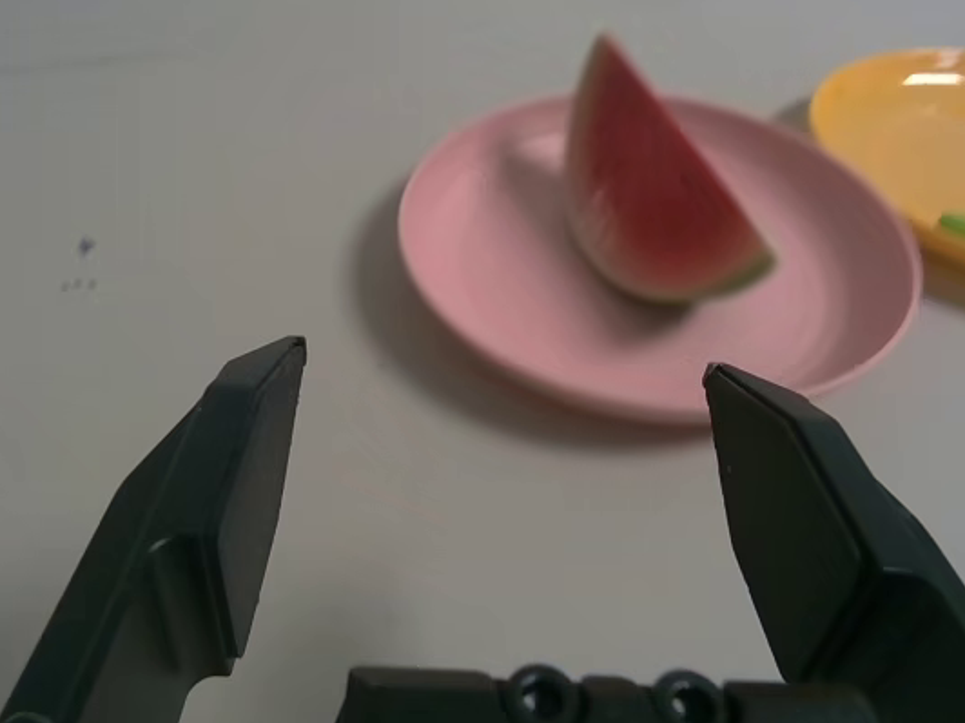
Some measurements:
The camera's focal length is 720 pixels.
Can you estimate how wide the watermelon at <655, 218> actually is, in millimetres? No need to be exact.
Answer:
54 mm
